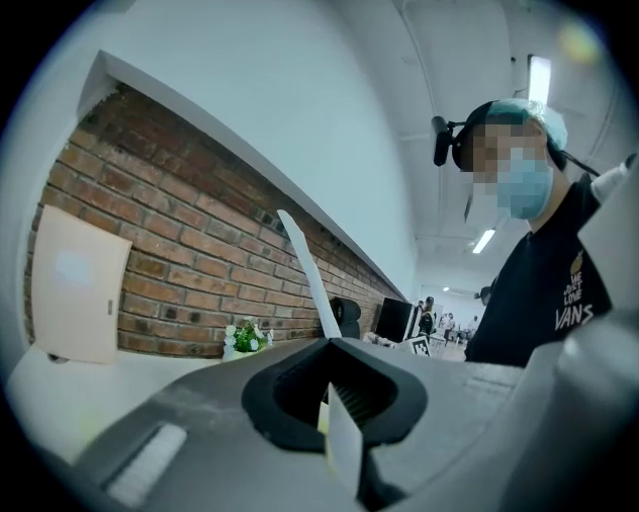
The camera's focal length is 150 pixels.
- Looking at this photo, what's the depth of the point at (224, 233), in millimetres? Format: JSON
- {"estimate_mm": 455}
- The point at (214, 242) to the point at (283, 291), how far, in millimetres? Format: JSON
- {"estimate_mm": 356}
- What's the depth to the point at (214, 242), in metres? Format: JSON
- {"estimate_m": 0.433}
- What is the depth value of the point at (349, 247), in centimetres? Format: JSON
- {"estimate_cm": 96.1}
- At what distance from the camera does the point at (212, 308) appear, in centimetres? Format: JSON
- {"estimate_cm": 43.7}
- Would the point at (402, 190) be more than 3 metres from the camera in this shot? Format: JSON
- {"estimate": false}
